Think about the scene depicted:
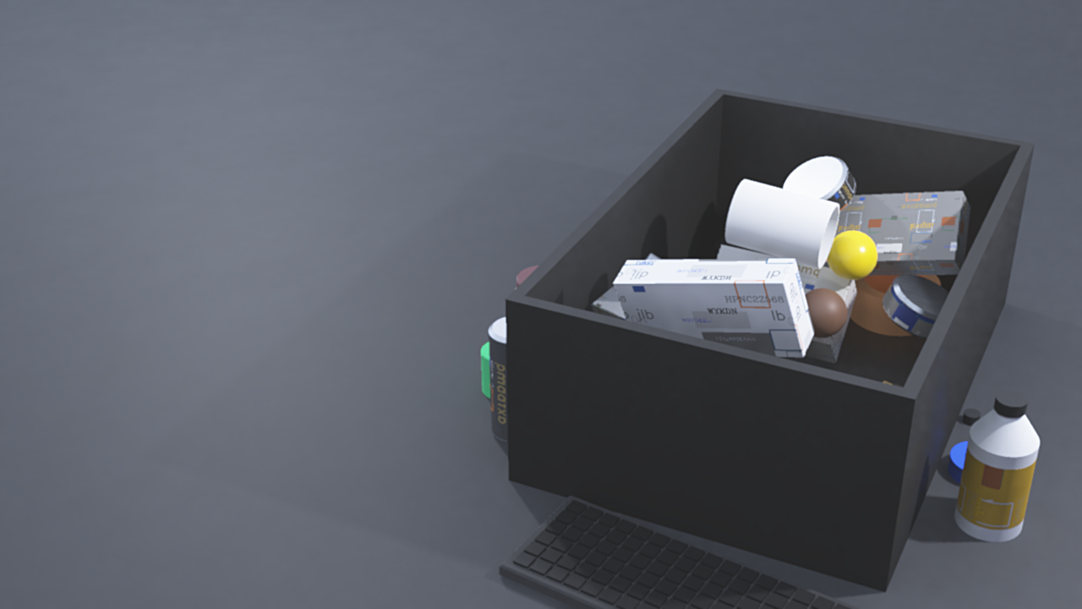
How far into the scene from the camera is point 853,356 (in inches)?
67.60

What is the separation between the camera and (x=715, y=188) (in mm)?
1914

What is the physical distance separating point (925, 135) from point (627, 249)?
16.13 inches

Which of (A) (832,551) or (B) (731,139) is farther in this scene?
(B) (731,139)

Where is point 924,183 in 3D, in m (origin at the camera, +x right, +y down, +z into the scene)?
(0.475, -0.150, 1.789)

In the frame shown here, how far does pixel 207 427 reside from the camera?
1.601 m

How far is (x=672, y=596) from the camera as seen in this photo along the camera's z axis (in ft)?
4.389

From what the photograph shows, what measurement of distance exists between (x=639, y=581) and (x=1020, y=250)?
879 mm

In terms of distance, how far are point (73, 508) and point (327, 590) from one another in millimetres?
303

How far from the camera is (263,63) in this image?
8.397 ft

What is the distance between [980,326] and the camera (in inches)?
63.76

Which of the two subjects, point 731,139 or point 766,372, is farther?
point 731,139

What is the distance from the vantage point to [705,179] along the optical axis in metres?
1.865

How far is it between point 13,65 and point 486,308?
3.973 feet

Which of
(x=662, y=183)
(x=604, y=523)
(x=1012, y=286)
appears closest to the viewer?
(x=604, y=523)

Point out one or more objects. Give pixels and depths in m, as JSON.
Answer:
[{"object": "cap", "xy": [970, 416], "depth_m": 1.594}]

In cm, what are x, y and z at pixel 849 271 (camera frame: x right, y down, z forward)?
(35.0, -3.8, 163.9)

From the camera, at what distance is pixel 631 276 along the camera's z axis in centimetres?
143.9
